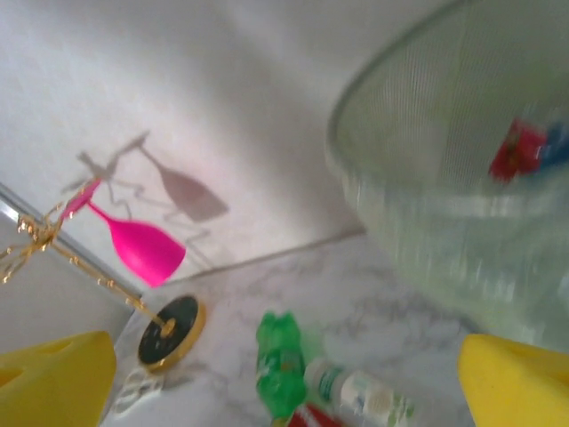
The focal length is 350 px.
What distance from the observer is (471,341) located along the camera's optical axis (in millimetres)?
89

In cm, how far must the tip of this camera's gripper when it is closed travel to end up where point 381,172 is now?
20.2

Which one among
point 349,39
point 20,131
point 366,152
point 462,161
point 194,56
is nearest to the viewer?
point 366,152

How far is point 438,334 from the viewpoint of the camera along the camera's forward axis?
390 mm

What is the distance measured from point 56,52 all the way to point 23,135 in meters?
0.21

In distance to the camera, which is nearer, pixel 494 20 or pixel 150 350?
pixel 494 20

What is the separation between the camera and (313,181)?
1.764 feet

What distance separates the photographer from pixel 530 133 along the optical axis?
29.4 centimetres

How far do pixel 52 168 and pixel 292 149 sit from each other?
1.522ft

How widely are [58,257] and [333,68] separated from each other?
0.76 m

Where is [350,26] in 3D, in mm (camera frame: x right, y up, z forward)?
(72, 206, 377)

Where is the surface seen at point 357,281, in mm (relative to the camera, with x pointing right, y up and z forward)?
(108, -95, 512)

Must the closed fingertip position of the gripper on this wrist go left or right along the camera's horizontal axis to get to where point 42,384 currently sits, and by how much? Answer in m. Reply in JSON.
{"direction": "left", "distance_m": 0.048}

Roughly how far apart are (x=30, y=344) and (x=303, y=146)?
70.1cm

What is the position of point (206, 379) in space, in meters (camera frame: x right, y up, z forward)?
(-0.122, -0.255, 0.546)

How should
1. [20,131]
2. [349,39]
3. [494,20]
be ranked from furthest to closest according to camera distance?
[20,131] → [349,39] → [494,20]

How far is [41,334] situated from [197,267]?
358 mm

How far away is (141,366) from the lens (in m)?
0.64

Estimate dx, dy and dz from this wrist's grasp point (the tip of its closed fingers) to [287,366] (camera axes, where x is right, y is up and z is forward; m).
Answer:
(0.003, -0.142, 0.318)

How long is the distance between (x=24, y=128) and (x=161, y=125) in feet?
0.87

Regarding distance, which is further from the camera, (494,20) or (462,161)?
(462,161)

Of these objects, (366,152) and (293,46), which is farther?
(293,46)

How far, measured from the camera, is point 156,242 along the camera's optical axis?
1.725ft

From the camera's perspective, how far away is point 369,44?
0.39m

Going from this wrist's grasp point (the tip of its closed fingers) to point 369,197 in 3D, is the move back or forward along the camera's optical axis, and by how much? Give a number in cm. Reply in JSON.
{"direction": "forward", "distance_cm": 6.6}

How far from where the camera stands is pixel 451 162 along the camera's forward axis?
1.092ft

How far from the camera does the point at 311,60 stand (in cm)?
40.9
